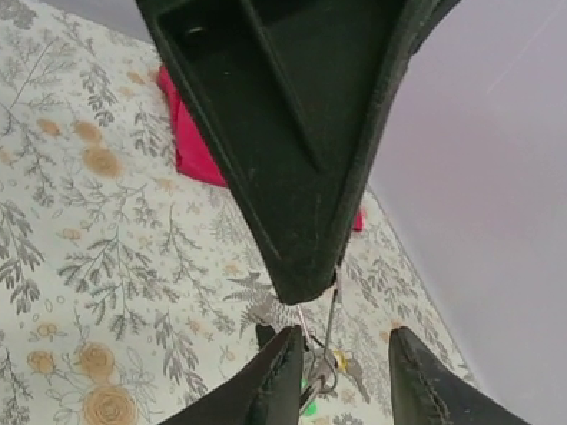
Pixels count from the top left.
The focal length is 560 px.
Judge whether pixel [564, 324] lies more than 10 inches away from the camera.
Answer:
Yes
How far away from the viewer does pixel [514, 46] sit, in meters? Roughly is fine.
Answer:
Around 0.80 meters
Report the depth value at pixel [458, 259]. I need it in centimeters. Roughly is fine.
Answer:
Around 82 centimeters
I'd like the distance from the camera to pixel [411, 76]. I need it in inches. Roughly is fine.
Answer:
Around 37 inches
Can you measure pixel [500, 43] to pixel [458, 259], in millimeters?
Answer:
Around 324 millimeters
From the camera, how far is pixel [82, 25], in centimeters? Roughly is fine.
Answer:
Around 72 centimeters
